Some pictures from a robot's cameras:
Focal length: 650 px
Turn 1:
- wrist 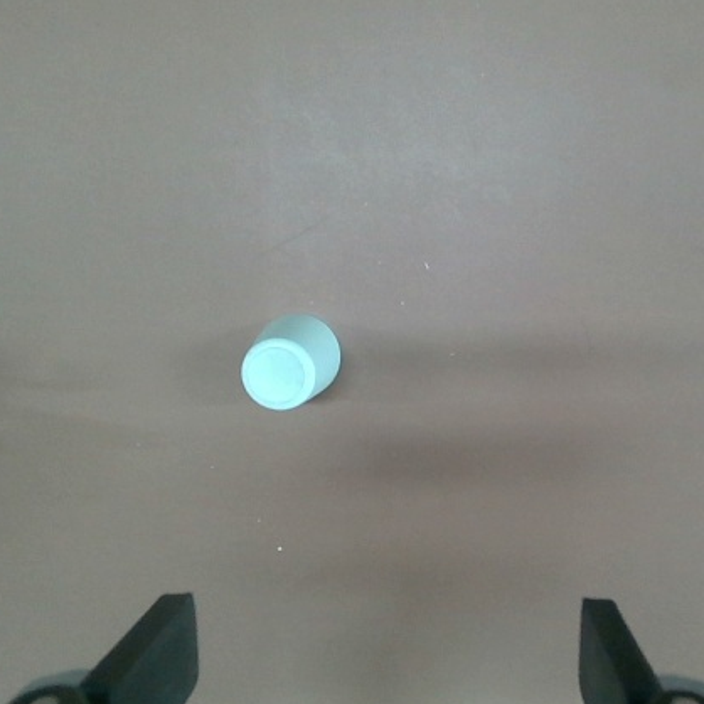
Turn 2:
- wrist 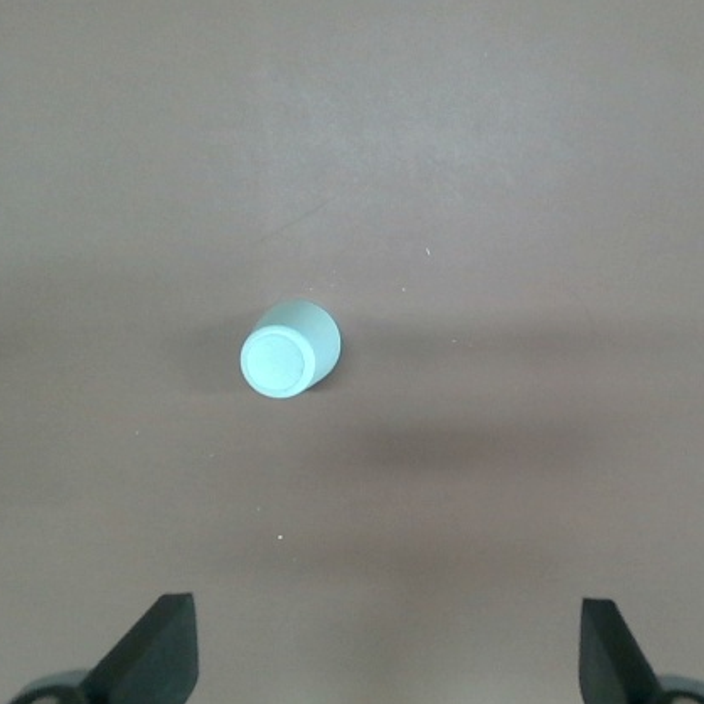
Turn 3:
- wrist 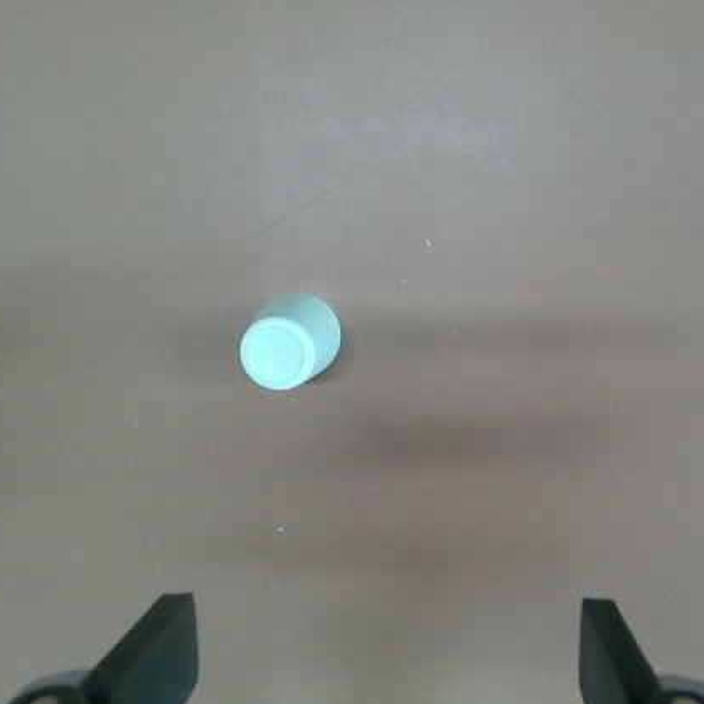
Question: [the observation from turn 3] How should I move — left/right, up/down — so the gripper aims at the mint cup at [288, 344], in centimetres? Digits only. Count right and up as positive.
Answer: [-9.7, 4.6]

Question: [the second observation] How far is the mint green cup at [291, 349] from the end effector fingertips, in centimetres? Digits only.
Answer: 34.3

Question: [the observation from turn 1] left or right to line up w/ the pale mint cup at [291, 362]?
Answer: left

